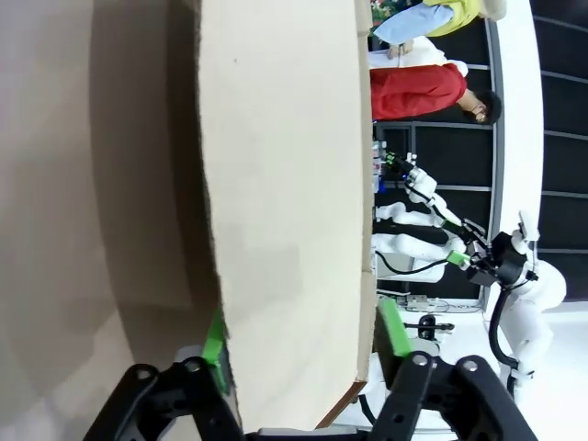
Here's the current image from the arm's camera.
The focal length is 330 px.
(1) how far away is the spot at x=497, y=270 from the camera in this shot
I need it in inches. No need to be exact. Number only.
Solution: 21
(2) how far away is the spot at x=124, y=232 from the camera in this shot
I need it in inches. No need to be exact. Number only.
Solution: 6
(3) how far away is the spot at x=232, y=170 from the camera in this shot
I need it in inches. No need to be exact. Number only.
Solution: 5
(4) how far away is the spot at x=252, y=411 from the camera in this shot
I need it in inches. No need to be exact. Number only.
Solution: 6
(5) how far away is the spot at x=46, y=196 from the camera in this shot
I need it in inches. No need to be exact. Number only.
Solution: 4
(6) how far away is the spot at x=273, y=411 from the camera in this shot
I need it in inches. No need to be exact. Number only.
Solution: 6
